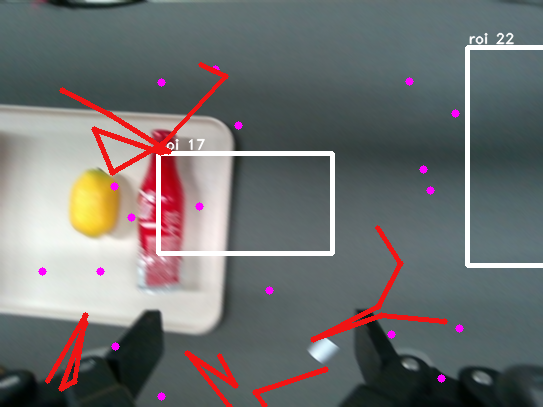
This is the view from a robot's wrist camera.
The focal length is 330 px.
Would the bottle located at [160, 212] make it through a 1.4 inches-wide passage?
Nope
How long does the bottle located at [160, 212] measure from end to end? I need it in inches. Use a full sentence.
At its longest, the bottle located at [160, 212] measures roughly 7.2 inches.
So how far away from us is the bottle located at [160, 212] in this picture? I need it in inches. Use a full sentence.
The picture puts the bottle located at [160, 212] at a depth of 14.5 inches.
